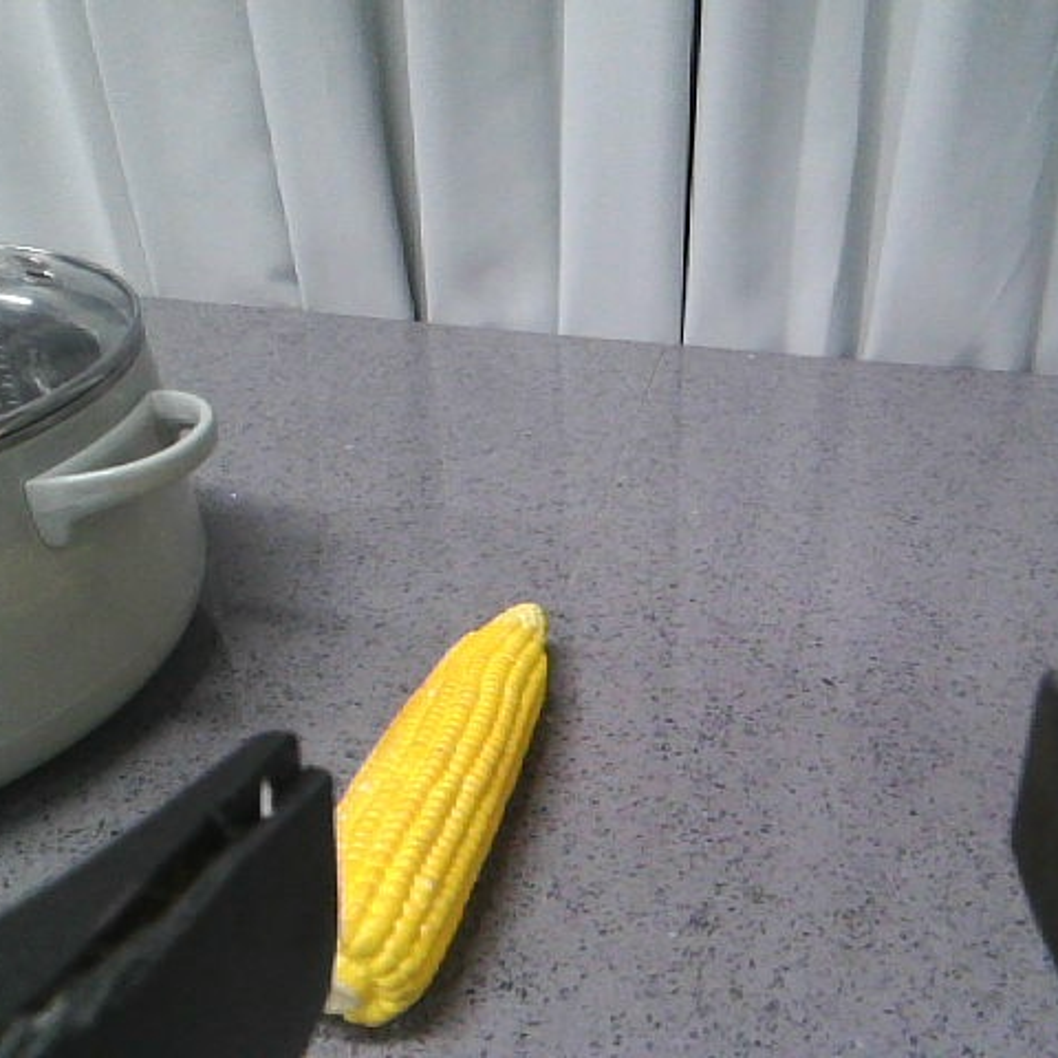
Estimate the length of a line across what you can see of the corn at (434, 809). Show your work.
Actual size ≈ 4.7 cm
Edges: (355, 777), (494, 834)
Size in the image = √((494 - 355)² + (834 - 777)²) = 150 px
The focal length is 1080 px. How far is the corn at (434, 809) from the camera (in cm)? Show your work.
Depth = focal length · actual size / size in the image = 1080 · 4.7 / 150 = 33.8 cm
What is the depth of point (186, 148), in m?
0.767
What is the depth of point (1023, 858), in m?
0.115
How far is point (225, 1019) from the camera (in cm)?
9.3
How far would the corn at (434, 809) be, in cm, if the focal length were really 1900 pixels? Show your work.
Depth = focal length · actual size / size in the image = 1900 · 4.7 / 150 = 59.5 cm
